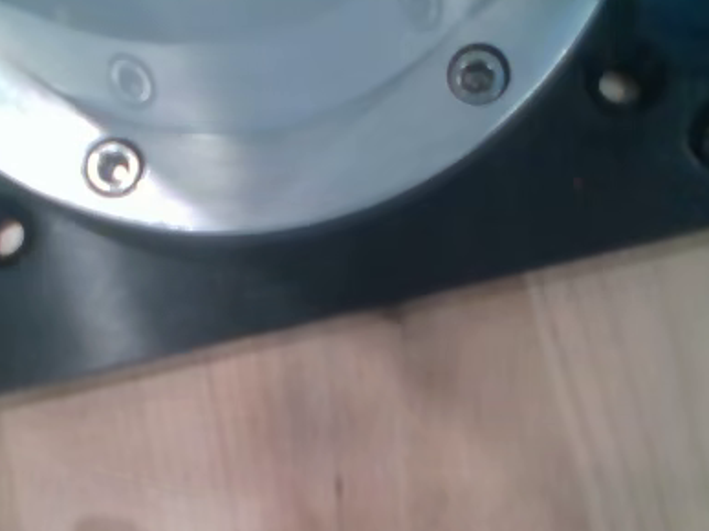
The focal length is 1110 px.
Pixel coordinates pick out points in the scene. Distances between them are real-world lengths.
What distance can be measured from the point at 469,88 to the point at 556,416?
53 mm

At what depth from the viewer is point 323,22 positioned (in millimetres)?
108

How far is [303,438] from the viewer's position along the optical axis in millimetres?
170

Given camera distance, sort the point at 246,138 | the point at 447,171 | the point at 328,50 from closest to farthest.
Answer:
the point at 328,50 → the point at 246,138 → the point at 447,171

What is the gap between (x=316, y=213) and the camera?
0.505 ft

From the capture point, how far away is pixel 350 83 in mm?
125

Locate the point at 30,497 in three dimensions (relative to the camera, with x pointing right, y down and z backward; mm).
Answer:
(-50, 36, -171)

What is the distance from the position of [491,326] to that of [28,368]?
72 millimetres

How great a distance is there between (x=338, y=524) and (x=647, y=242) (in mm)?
63

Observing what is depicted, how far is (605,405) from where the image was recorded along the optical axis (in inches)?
6.64

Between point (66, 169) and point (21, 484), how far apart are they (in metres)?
0.051

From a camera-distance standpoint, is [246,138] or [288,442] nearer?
[246,138]

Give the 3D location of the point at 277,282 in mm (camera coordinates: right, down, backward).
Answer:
(-11, 2, -159)

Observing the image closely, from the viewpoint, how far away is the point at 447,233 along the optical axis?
0.159 metres

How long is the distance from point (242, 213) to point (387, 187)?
0.020 metres

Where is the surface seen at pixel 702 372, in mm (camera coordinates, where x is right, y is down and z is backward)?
(52, 16, -169)

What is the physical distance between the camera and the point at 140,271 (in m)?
0.171

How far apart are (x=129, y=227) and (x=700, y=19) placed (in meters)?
0.091

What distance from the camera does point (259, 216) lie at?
0.507 feet

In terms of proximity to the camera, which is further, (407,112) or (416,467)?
(416,467)

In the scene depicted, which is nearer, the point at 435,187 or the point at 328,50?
the point at 328,50

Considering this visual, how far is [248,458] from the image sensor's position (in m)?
0.170

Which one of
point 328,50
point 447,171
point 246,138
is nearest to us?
point 328,50
